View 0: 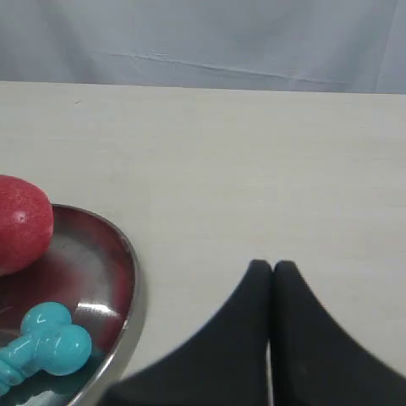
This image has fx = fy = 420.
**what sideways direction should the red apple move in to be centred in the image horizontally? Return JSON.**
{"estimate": "right"}

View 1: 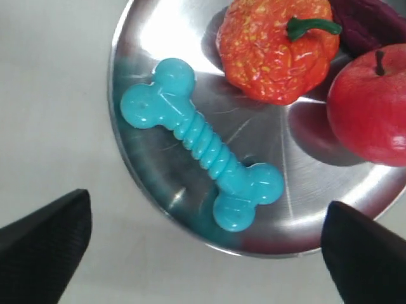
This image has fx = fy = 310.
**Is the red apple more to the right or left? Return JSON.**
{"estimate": "right"}

